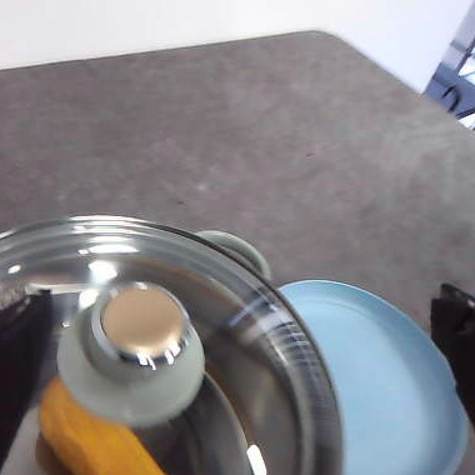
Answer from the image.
Taken left-right from the claw, the plate at column 404, row 420 is located 134 millimeters to the right.
